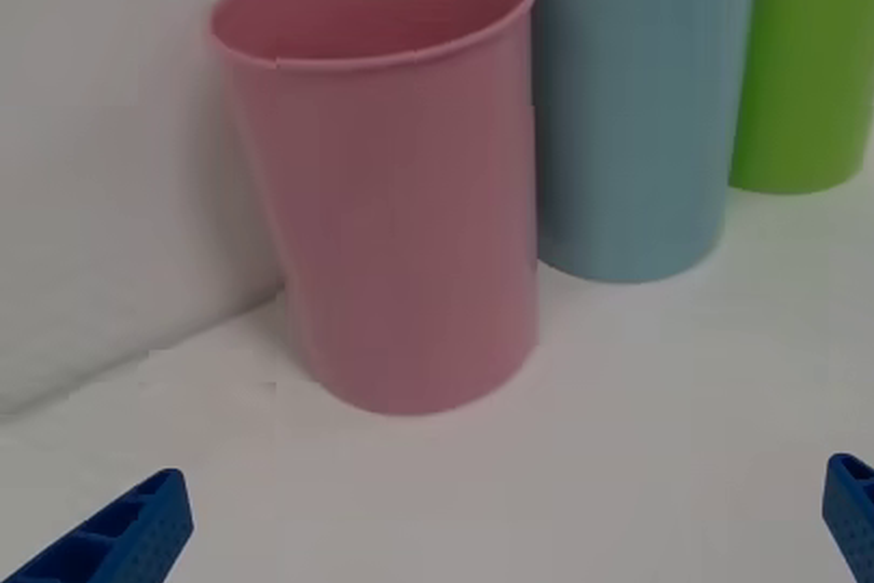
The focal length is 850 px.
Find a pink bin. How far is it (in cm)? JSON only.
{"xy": [398, 169], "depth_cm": 39.4}
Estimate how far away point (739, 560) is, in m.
0.399
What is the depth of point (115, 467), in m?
0.478
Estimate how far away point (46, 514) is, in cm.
45.2
